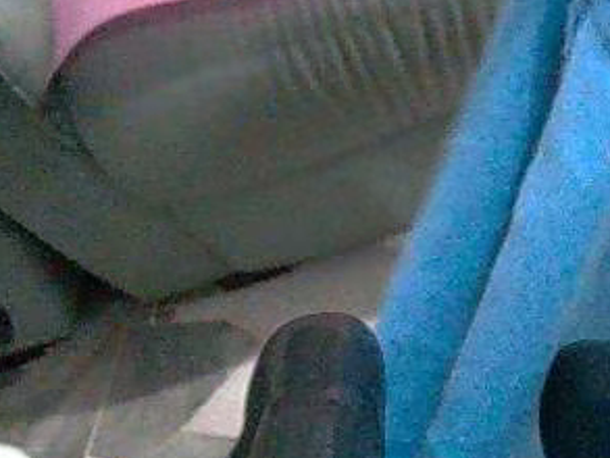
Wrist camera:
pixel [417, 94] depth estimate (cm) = 87
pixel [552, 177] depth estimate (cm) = 9
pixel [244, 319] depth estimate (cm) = 114
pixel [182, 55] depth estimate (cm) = 86
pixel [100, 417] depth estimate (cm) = 115
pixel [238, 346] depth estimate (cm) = 111
